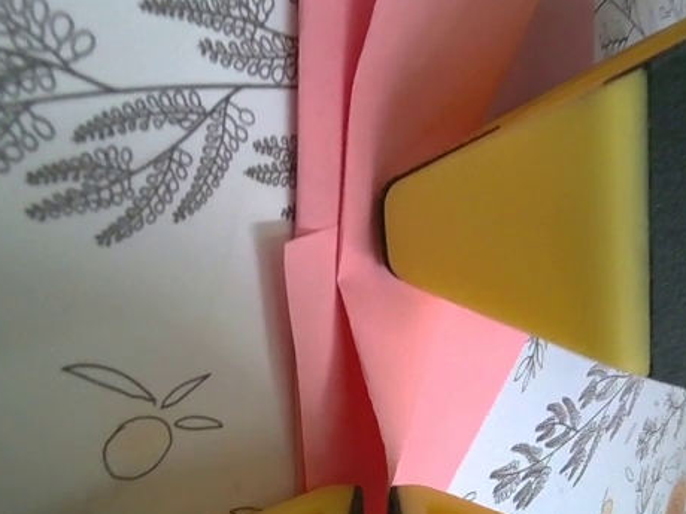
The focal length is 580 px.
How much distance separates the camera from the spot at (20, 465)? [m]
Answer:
~0.060 m
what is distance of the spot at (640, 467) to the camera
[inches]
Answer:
~8.6 in
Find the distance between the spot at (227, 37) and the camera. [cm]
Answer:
~7.3 cm
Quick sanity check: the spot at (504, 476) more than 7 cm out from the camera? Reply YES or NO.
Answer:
YES
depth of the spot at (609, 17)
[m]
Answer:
~0.152 m
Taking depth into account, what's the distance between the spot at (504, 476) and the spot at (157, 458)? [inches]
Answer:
~3.8 in
